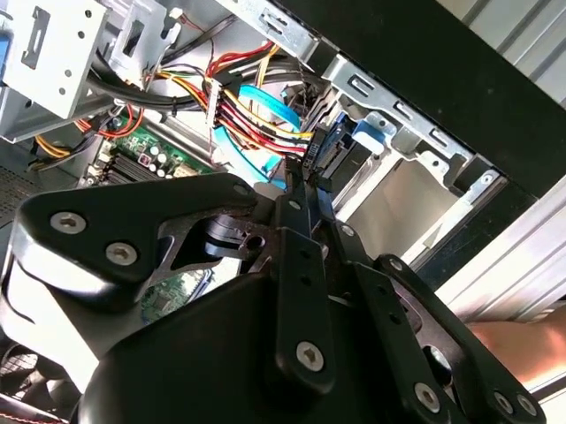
Figure out the depth difference between the point at (545, 379) and the closer point at (262, 240)
(Unit: cm) Number only. 27.7
Is the point at (355, 410) set back farther from the camera than the point at (34, 397)? (yes/no) No
If I'm looking through this camera, how far away is the point at (417, 131), in cm? Number only. 16.4
In three-dimensional space, how far apart are the point at (417, 131) and the point at (262, 240), in cm? Number only. 9.9
